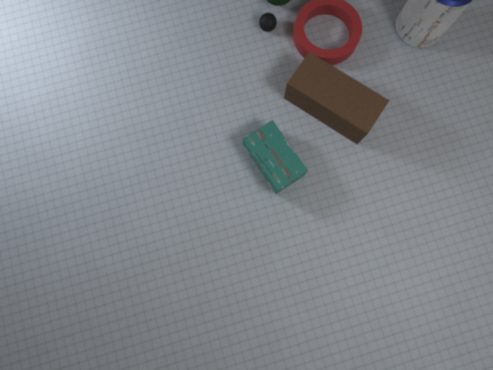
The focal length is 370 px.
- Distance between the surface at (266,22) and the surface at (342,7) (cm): 12.1
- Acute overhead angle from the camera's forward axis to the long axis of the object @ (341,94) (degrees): 52
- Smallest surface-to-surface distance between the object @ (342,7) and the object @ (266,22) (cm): 2.8
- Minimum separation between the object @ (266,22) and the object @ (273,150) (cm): 15.6
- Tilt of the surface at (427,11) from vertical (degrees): 0
